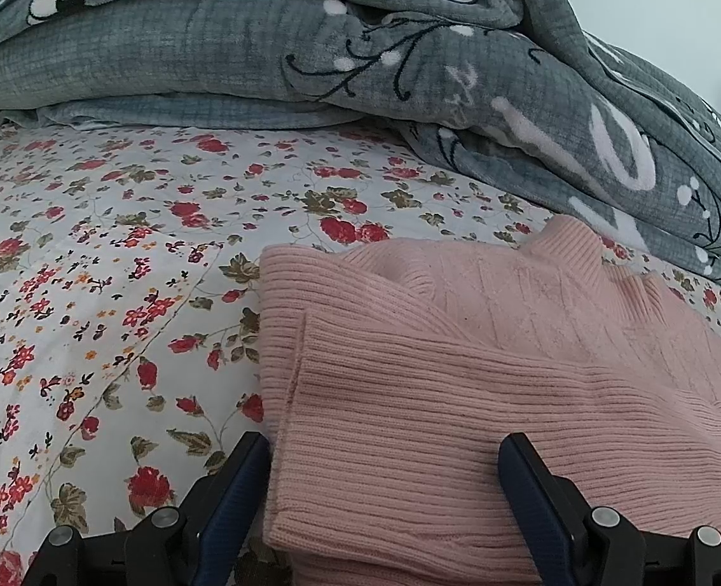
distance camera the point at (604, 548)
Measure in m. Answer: 0.053
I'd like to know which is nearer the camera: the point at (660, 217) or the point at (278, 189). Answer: point at (278, 189)
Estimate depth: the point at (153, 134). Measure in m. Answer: 0.285
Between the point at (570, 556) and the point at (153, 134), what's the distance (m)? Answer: 0.370
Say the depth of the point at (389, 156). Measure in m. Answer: 0.316
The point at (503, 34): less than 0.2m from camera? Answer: no
